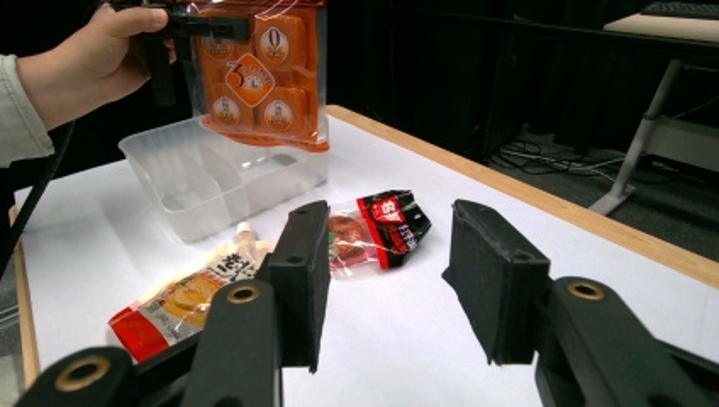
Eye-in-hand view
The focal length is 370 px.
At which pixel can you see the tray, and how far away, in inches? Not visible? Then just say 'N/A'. (x=211, y=182), 20.8in
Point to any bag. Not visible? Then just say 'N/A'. (x=258, y=77)
